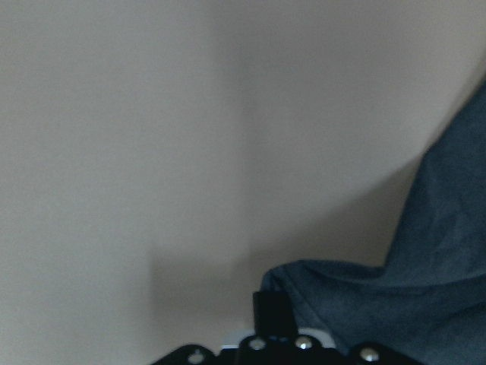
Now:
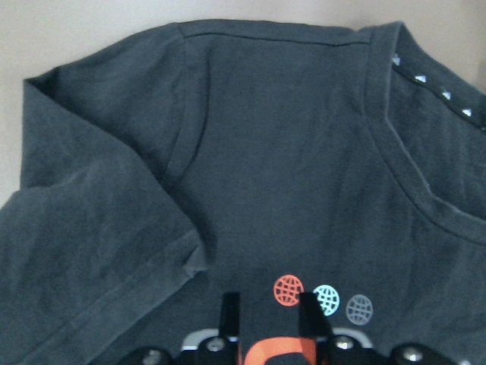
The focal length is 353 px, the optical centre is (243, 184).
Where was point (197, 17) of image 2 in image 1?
out of view
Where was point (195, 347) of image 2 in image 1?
on the gripper
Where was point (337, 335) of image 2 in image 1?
on the gripper
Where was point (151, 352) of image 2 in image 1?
on the gripper
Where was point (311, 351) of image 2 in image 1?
on the gripper
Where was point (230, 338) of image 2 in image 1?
on the gripper
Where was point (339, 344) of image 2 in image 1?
on the gripper
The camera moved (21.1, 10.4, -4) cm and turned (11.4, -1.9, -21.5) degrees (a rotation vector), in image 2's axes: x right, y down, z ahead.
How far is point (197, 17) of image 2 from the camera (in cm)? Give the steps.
In image 1: out of view, so can't triangulate
Estimated depth ≈ 23.4 cm
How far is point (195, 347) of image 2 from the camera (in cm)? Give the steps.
In image 1: it moves with the camera, so can't triangulate
Estimated depth ≈ 11.0 cm
